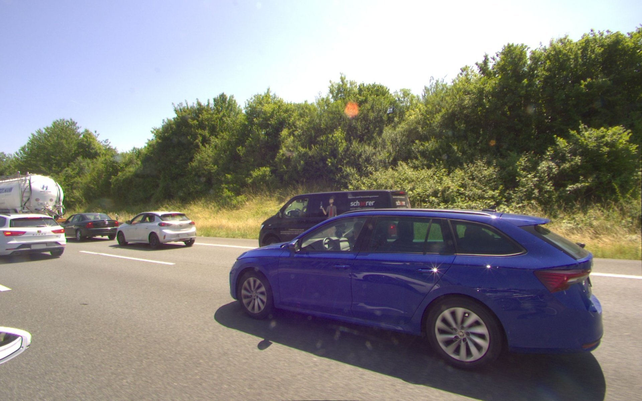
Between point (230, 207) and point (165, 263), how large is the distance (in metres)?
17.6

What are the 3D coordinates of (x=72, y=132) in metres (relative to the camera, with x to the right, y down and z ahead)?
(-40.17, -11.51, 52.96)

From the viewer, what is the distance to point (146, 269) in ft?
27.8

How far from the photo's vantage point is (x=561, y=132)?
61.3 feet

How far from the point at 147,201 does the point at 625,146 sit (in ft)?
125

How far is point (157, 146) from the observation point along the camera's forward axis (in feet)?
113

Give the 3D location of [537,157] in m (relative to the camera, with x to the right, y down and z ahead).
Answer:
(12.66, -2.78, 19.21)

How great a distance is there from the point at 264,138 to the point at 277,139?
1128 mm

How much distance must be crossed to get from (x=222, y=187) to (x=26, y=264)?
20.0m

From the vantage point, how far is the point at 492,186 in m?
16.3

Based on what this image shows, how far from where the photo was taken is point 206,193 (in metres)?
30.9

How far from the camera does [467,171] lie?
17.7m

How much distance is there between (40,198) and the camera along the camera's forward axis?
20.7m

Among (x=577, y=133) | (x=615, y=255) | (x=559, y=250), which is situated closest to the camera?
(x=559, y=250)

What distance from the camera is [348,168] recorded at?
22496 millimetres

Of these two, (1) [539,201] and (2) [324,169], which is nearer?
(1) [539,201]

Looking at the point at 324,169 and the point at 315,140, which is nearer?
the point at 324,169

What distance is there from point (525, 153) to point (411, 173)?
20.0ft

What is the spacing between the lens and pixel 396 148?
2330cm

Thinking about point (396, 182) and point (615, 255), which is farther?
point (396, 182)

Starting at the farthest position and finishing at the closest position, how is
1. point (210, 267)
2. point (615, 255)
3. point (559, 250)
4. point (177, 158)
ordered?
point (177, 158) > point (615, 255) > point (210, 267) > point (559, 250)

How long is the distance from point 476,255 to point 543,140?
19988 millimetres

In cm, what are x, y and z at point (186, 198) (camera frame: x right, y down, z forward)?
(-1290, -74, 3131)
